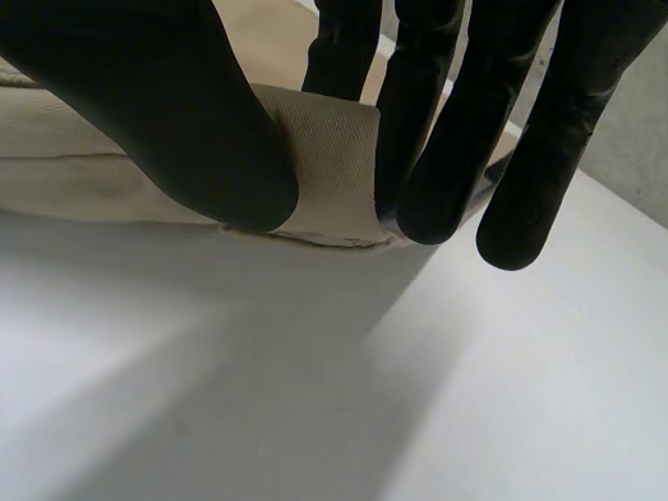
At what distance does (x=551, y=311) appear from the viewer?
32.2 cm

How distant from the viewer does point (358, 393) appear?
0.738ft

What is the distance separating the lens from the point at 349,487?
196 mm

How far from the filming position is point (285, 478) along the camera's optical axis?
0.190 meters

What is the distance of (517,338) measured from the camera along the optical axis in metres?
0.291

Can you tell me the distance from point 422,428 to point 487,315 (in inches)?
3.73

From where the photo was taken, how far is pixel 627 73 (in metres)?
0.566

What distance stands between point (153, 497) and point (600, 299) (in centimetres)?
32.3

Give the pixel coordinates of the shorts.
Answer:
(323, 159)

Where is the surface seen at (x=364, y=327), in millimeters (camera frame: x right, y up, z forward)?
(15, -39, 251)

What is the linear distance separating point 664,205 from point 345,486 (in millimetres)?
578

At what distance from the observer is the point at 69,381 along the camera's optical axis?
0.184 meters

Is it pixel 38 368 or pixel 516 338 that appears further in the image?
pixel 516 338

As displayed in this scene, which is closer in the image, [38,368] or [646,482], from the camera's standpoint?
[38,368]

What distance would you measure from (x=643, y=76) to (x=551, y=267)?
0.349 m

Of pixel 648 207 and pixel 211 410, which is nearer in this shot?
pixel 211 410

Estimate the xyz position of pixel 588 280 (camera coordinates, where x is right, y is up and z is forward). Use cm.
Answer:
(19.3, -2.3, 37.2)

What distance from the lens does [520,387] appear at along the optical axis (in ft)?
0.866
